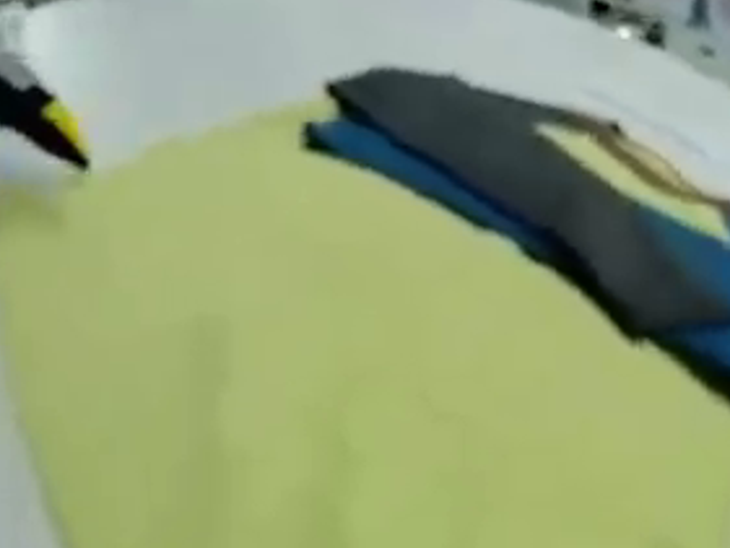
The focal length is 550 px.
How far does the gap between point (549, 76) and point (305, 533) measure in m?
0.551

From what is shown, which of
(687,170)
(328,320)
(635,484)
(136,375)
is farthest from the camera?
(687,170)

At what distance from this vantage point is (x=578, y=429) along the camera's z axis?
0.169m

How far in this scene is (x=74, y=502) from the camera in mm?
131

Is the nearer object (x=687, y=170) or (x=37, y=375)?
(x=37, y=375)

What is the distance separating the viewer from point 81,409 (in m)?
0.160

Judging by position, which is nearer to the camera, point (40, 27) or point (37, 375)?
point (37, 375)

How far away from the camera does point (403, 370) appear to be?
184 millimetres

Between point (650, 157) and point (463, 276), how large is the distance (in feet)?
0.822

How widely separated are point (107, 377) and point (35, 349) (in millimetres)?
40

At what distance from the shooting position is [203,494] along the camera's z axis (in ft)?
0.454

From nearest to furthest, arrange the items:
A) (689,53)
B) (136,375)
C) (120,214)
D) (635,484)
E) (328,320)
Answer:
(635,484) < (136,375) < (328,320) < (120,214) < (689,53)

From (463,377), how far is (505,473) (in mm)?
39

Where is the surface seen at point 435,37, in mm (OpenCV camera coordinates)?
(93, -300, 639)

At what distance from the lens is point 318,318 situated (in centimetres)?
20.2

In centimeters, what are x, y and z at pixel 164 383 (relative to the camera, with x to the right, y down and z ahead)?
(-6.7, 3.5, 17.1)

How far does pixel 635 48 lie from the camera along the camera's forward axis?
866 mm

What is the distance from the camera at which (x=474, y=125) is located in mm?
359

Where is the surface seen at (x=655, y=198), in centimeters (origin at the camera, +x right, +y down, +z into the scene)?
(18.9, -6.0, 32.3)

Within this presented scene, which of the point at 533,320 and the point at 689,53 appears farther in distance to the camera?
the point at 689,53

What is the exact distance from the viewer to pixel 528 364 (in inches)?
7.54

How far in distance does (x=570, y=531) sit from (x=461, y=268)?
12.4 centimetres

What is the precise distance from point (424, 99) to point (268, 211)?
183mm
